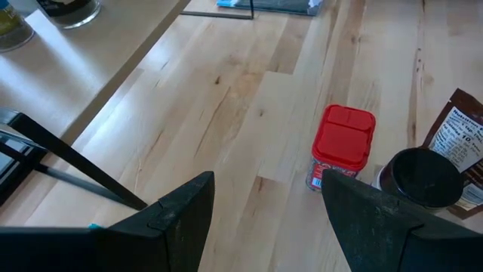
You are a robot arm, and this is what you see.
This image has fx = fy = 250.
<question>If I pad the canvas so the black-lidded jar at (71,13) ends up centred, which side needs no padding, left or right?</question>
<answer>Right.</answer>
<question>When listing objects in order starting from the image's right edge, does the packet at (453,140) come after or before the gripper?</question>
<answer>Before.</answer>
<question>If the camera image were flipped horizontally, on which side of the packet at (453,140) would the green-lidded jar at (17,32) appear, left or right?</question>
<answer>Right.</answer>
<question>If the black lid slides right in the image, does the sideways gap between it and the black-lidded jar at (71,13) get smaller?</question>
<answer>No.</answer>
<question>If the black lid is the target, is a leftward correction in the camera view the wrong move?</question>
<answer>Yes.</answer>
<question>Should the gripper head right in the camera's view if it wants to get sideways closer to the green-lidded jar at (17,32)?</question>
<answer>No.</answer>
